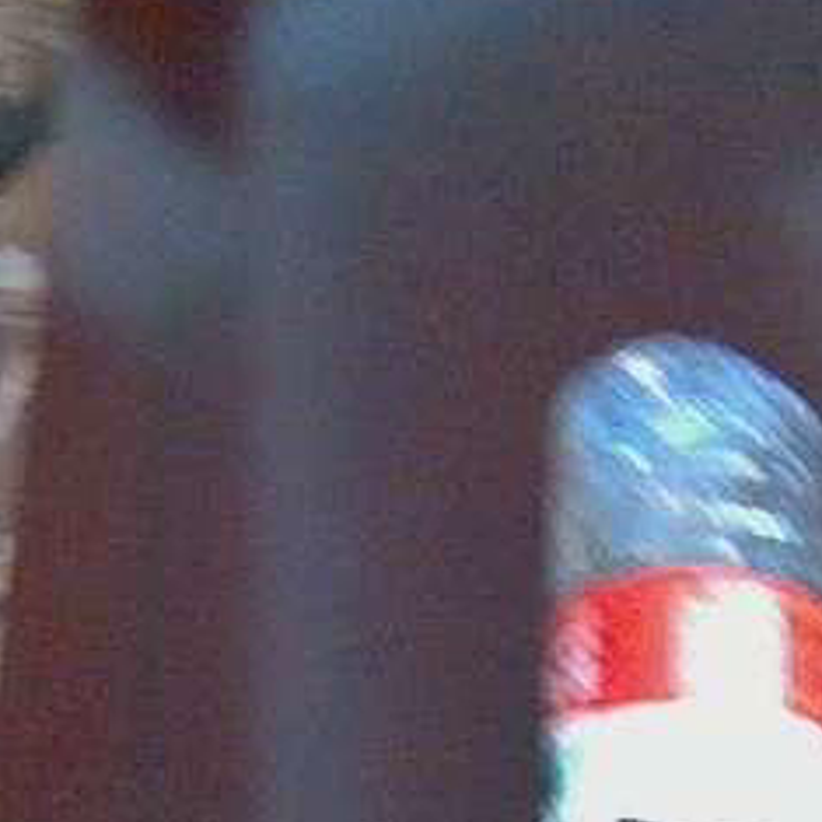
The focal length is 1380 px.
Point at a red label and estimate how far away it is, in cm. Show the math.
Pixel: (652, 634)
Endpoints: (698, 695), (709, 566)
Apparent size = √((709 − 698)² + (695 − 566)²) = 129 px
Real size ≈ 2.8 cm
Depth = focal length × real size ÷ apparent size = 1380 × 2.8 ÷ 129 = 30.0 cm
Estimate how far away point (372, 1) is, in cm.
54.9
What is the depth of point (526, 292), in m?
0.436
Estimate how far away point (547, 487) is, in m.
0.399
